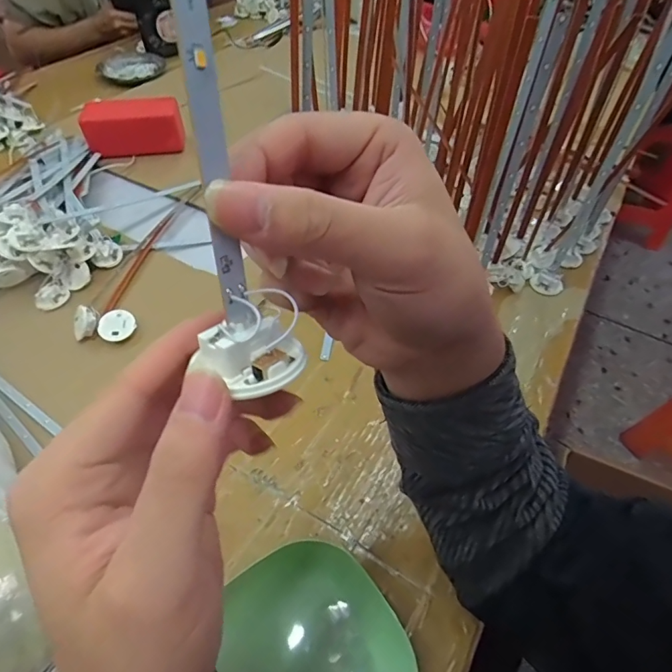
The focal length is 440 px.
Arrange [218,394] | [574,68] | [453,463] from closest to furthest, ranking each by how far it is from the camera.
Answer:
[218,394] → [453,463] → [574,68]

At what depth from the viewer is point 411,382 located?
0.653 feet

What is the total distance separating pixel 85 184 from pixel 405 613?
68.7cm

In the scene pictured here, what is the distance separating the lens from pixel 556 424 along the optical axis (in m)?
1.39

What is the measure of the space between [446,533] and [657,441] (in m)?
1.24

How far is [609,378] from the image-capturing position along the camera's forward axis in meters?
1.46

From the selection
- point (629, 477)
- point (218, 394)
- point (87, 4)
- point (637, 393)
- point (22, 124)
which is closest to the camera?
point (218, 394)

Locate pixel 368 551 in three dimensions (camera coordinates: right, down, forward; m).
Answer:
(0.027, 0.178, 0.364)

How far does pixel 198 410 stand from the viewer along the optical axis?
0.12 m

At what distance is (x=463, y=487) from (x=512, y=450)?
32 millimetres

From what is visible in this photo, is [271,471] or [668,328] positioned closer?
[271,471]

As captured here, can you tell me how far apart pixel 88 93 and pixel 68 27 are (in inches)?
16.50

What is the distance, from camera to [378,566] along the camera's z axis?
35.7 centimetres

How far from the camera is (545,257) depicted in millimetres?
592

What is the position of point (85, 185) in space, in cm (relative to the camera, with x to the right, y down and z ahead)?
(-37.1, -22.2, 65.1)

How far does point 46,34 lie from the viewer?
117.3 centimetres

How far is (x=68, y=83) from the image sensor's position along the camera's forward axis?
95.7 cm

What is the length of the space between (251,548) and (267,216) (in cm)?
32.3

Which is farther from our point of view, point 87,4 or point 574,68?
point 87,4

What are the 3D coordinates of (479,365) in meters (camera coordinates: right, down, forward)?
(0.062, 0.013, 0.190)

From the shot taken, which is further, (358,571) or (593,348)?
(593,348)

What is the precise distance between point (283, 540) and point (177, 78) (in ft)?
3.27

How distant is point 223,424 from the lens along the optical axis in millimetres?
123
